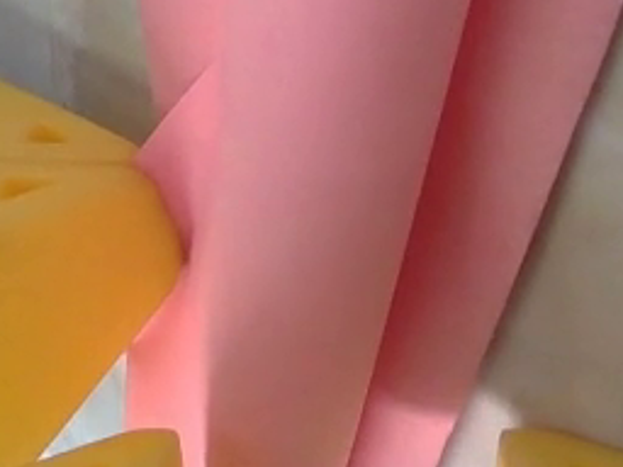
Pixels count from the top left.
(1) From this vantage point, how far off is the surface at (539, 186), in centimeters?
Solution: about 7.8 cm
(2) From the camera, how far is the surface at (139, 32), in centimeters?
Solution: about 11.6 cm
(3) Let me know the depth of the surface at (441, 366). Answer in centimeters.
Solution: about 9.4 cm
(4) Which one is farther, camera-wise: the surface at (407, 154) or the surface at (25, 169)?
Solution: the surface at (25, 169)
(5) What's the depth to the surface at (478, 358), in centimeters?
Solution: about 9.1 cm
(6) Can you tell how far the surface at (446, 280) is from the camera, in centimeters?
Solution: about 8.8 cm
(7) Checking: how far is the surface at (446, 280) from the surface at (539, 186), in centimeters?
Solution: about 1.4 cm
